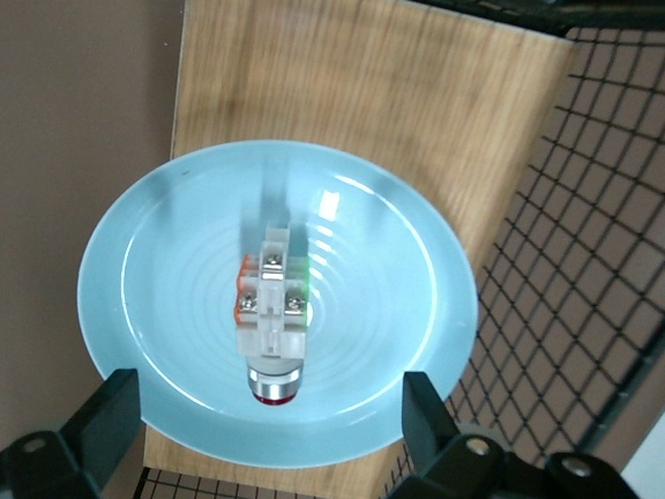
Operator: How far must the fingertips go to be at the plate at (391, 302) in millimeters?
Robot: Right now, the plate at (391, 302) is 83 millimetres from the gripper tips.
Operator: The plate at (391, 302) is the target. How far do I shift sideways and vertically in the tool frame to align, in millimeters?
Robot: Aligning the claw with the plate at (391, 302) in the gripper frame takes 56 millimetres to the right and 20 millimetres up.
